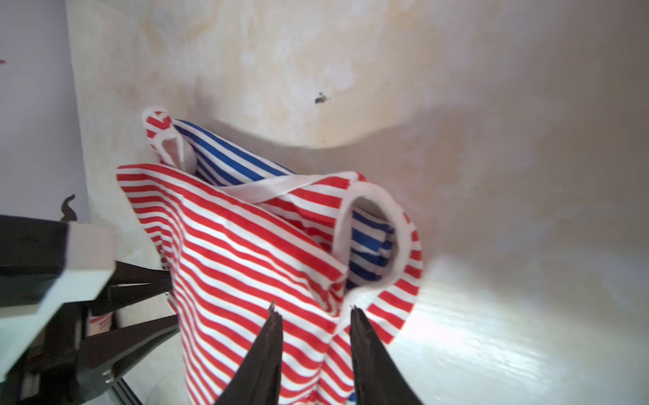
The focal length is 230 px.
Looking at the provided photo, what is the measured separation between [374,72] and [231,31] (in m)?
0.13

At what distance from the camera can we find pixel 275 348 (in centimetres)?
7.7

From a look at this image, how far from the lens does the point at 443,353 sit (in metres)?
0.12

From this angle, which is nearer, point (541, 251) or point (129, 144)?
point (541, 251)

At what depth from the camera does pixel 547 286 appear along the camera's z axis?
93 mm

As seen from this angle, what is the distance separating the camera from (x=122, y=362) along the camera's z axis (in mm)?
179

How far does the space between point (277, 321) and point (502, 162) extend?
0.366 feet

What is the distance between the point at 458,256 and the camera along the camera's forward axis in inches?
4.32

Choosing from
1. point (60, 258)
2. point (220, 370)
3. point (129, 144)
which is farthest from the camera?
point (129, 144)

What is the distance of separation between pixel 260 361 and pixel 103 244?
0.13 metres

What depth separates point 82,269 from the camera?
0.392ft

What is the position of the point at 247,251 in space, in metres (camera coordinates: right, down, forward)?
(-0.038, 0.031, 0.127)

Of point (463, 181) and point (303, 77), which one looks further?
point (303, 77)

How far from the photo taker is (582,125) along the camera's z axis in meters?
0.08

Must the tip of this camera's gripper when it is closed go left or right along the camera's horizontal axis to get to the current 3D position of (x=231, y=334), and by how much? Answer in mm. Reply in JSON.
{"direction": "left", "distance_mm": 51}

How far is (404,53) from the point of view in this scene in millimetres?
115

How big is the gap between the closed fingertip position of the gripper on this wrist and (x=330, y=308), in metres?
0.02

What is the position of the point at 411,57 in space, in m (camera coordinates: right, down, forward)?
(0.048, -0.063, 0.113)

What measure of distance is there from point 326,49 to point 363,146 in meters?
0.06

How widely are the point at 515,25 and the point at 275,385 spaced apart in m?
0.16

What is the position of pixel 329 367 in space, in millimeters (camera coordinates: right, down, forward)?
(8, 95, 131)

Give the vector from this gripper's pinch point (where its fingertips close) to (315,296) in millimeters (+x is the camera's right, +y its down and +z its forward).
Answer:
(1, -4, 15)

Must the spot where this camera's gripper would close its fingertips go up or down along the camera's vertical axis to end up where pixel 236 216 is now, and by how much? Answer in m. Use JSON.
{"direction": "up", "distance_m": 0.038}

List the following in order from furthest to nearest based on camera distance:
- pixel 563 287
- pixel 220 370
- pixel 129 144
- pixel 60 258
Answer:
pixel 129 144 > pixel 220 370 > pixel 60 258 > pixel 563 287

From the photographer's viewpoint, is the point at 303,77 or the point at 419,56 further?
the point at 303,77

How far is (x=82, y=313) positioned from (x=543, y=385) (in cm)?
27.9

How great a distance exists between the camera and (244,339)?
0.14 metres
